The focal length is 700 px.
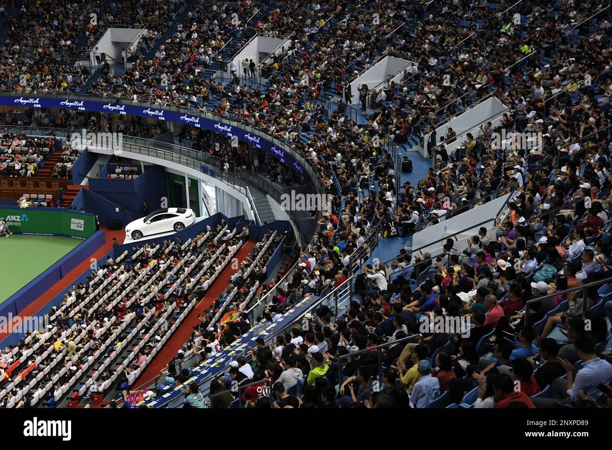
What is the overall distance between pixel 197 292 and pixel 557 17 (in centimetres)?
1892

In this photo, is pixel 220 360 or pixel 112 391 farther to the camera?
pixel 112 391

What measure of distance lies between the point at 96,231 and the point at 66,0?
65.5ft

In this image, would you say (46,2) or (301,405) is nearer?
(301,405)

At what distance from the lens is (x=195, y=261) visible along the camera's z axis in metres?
28.2

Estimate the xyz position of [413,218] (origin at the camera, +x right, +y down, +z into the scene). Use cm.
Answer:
(298, -19, 1936)

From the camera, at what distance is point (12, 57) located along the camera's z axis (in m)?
43.1

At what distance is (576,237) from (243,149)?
2610 cm

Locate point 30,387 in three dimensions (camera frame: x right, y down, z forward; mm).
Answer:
(-8351, 4922, 21219)

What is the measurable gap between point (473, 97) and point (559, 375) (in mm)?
20355

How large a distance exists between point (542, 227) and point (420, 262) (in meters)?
2.65

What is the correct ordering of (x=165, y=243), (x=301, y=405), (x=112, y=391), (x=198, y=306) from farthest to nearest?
1. (x=165, y=243)
2. (x=198, y=306)
3. (x=112, y=391)
4. (x=301, y=405)

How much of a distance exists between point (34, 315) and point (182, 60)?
1951cm

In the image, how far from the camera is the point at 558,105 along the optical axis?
869 inches

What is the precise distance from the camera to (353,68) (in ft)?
115

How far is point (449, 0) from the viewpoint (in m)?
36.0

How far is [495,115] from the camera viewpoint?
25.7 metres

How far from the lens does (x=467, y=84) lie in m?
27.9

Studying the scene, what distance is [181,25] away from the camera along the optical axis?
43.5 metres

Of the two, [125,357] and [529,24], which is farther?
[529,24]

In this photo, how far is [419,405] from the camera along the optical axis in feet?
29.3

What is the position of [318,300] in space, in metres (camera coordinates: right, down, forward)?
(0.28, 1.79, 16.53)

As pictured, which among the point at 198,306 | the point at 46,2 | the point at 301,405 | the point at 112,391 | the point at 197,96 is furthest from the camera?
the point at 46,2
